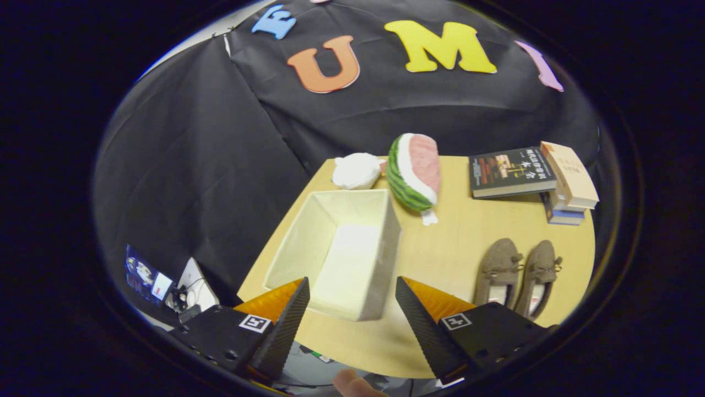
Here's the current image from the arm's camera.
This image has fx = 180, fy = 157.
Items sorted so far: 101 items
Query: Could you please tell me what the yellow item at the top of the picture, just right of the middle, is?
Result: It is a yellow letter M on the black cloth.
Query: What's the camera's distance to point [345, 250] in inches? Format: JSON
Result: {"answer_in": 17.7}
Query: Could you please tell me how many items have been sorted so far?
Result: So far, 101 items have been sorted.
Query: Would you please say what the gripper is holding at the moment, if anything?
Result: The gripper does not appear to be holding anything, as its jaws are open with nothing between them.
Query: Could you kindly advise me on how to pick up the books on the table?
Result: Please grip them firmly by the spine or closed sides, one at a time, so that they don't fall open or slide off the stack.
